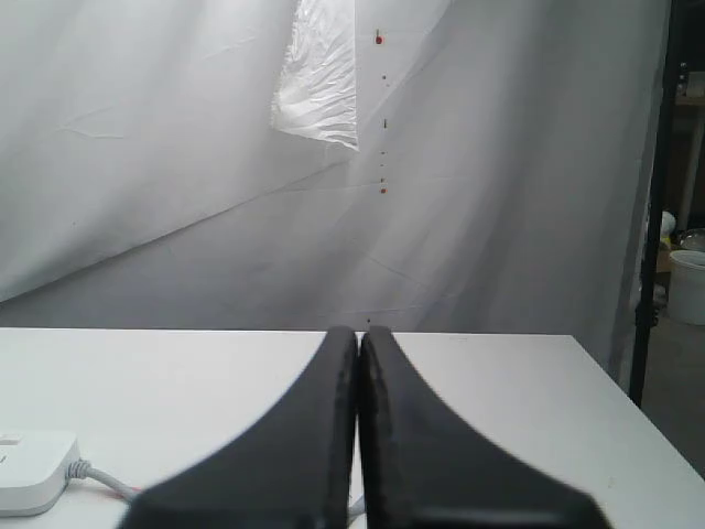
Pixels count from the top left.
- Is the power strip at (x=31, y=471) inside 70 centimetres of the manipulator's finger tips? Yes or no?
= Yes.
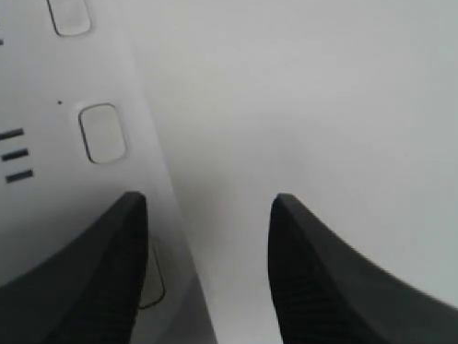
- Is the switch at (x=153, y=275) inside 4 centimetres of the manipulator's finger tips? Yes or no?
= Yes.
